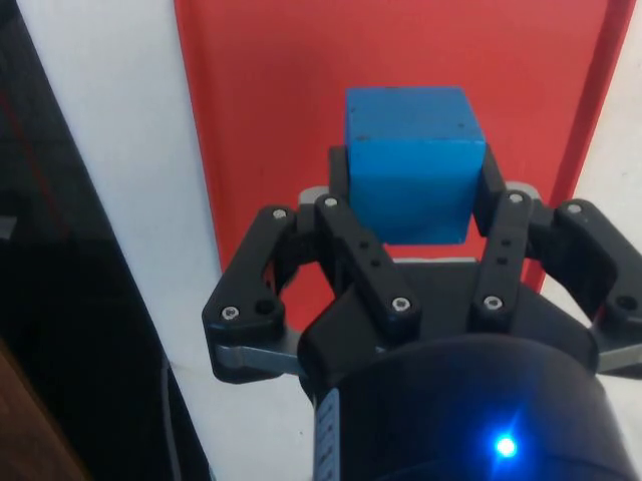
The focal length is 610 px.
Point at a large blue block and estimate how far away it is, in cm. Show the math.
Pixel: (410, 160)
Edge pixels: (348, 166), (482, 166)
Apparent size = 482 - 348 = 134 px
True size ≈ 4.3 cm
Depth = focal length · true size / apparent size = 610 · 4.3 / 134 = 19.6 cm
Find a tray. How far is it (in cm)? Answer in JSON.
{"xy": [261, 90], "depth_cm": 40.0}
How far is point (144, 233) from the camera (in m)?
0.50
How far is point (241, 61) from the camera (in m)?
0.39
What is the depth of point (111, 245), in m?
1.60
